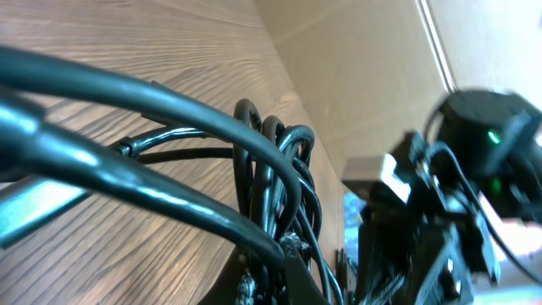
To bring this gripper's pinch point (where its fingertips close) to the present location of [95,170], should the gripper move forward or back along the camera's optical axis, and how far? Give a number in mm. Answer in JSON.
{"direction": "back", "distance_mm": 56}

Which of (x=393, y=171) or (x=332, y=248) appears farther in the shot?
(x=332, y=248)

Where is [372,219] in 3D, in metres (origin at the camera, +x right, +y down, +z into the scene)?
(0.088, 0.058, 0.240)

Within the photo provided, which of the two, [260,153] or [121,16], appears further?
[121,16]

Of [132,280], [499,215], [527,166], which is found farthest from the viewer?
[499,215]

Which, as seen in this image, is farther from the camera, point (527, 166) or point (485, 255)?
point (527, 166)

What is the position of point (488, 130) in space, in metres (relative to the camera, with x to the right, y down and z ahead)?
(0.172, -0.018, 0.217)

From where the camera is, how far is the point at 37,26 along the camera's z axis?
0.663 ft

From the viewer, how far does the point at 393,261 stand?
23.5cm

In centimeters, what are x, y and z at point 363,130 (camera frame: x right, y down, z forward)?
(31.1, -7.7, 92.9)

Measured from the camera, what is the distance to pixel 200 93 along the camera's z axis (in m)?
0.375

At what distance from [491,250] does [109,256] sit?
0.923 feet

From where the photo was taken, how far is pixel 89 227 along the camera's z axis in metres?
0.182

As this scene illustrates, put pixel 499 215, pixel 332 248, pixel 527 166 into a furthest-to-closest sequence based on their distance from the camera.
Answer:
1. pixel 332 248
2. pixel 499 215
3. pixel 527 166

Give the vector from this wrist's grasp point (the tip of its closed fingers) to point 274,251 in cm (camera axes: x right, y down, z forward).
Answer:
(0.2, -0.8, -2.4)

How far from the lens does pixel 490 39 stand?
0.764 m

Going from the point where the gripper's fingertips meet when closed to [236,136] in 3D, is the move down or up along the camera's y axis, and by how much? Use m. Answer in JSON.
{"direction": "up", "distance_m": 0.037}

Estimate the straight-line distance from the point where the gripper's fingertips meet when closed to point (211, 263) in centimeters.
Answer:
20.1

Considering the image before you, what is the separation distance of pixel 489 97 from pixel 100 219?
0.326 meters

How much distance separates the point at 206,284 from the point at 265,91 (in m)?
0.462

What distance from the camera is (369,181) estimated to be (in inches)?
8.01

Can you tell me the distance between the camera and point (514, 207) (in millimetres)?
254

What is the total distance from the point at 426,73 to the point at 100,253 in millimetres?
924

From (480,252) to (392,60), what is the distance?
75.4 centimetres

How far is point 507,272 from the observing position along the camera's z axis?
398mm

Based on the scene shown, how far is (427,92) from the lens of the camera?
84.7 cm

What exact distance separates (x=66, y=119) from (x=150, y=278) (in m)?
0.131
